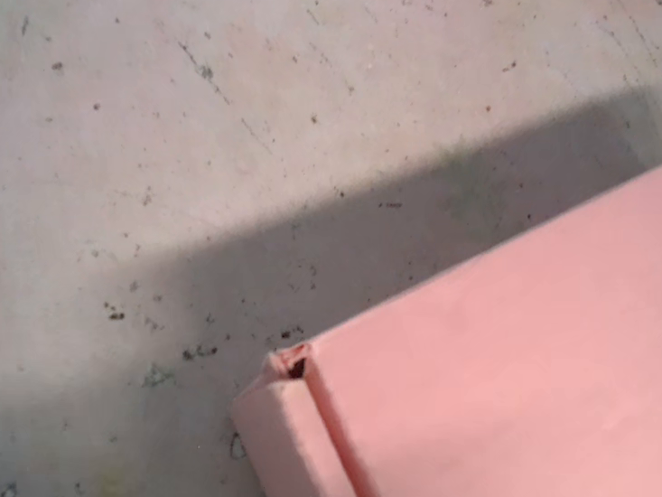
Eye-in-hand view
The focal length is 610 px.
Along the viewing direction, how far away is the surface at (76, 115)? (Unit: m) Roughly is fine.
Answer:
0.13 m
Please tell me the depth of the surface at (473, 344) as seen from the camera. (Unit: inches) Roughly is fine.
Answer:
4 in
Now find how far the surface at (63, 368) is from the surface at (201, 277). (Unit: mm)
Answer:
33 mm
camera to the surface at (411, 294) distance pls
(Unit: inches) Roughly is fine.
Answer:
4 in
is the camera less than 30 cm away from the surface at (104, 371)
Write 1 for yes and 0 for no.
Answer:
1
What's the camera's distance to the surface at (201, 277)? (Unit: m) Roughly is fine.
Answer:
0.13 m
